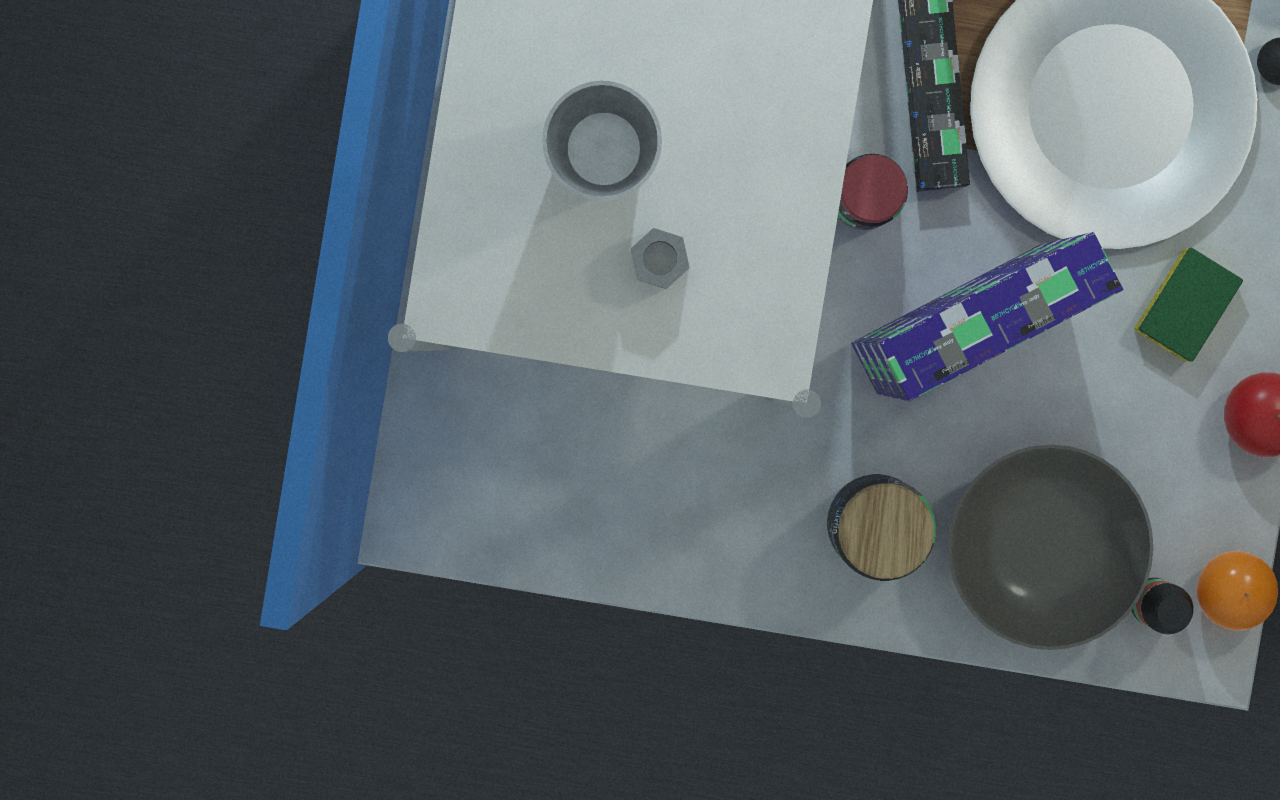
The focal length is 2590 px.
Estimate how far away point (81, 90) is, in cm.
308.6
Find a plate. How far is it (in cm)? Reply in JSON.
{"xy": [1113, 114], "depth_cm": 233.4}
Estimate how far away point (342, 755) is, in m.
3.10
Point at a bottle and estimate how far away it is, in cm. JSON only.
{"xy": [1164, 607], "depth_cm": 225.6}
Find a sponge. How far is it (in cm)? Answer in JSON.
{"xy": [1188, 304], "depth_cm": 231.2}
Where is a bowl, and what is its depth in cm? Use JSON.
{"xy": [1050, 547], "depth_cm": 234.3}
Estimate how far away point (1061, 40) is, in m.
2.33
